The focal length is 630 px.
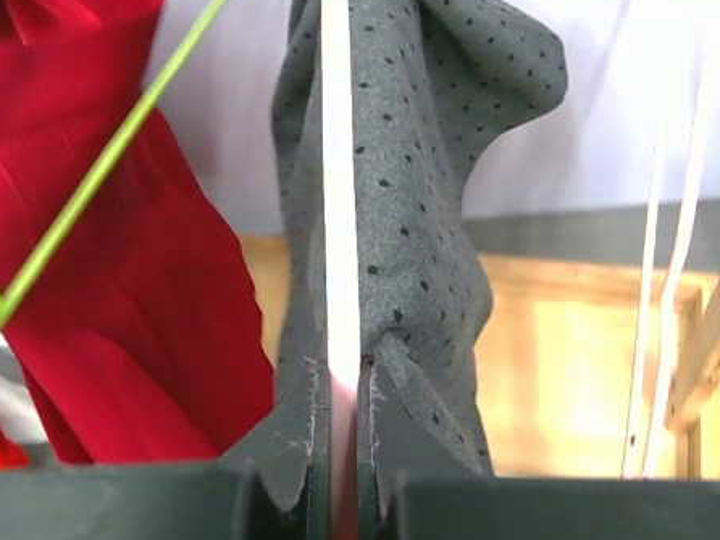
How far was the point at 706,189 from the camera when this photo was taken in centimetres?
67.8

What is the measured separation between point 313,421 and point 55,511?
0.07 m

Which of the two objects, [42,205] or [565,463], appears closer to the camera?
[42,205]

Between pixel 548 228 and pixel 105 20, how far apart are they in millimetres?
494

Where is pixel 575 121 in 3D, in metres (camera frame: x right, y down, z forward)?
(0.208, -0.143, 0.614)

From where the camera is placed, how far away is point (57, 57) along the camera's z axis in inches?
12.25

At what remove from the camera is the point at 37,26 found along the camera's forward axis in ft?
1.34

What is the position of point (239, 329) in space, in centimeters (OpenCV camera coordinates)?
(-9.5, 4.8, 50.0)

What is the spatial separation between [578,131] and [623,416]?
27.7cm

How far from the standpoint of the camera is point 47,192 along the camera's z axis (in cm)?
30.2

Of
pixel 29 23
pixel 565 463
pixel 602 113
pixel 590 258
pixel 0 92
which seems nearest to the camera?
pixel 0 92

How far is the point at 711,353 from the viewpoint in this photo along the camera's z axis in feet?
1.40

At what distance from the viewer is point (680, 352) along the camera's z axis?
0.58m

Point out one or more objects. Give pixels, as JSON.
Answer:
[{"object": "skirt", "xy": [439, 141]}, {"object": "thin pink hanger", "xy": [339, 157]}]

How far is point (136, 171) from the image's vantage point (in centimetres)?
42.0

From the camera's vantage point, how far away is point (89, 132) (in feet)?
1.07

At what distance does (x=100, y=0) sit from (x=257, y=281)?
38.7 centimetres
